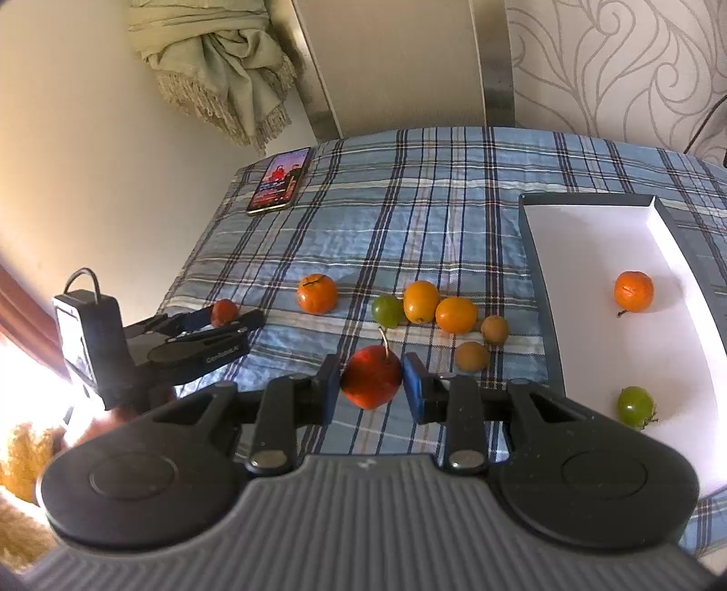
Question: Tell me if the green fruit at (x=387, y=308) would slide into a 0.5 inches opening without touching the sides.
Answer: nope

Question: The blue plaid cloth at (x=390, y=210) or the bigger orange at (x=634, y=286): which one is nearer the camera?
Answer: bigger orange

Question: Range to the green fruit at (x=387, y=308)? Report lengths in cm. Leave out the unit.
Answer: 28.9

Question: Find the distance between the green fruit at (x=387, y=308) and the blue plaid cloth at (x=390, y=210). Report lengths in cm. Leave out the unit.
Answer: 15.8

